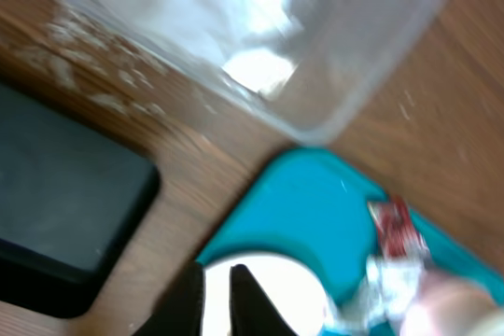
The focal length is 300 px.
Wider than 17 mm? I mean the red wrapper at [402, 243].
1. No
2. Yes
2
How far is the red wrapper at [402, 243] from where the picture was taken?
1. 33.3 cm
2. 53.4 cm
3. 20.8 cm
1
